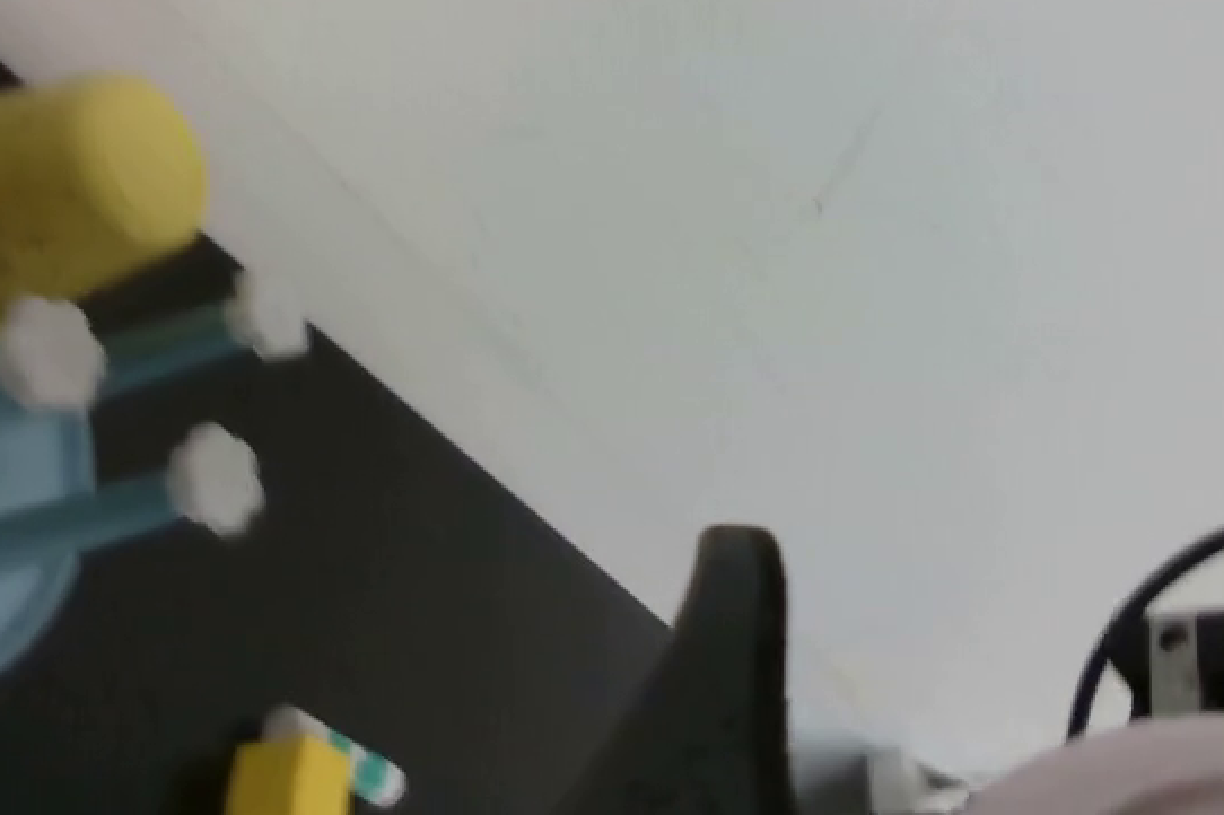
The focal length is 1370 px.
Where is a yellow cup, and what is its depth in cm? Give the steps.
Position in the image: (62, 193)
Edges: (82, 77), (82, 296)
Apparent size = 296 - 77 = 219 px
Real size ≈ 6.8 cm
Distance from the camera = focal length · real size / apparent size = 1370 · 6.8 / 219 = 42.5 cm
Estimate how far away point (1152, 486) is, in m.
0.820
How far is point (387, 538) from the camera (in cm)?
72.1
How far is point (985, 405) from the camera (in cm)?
75.3
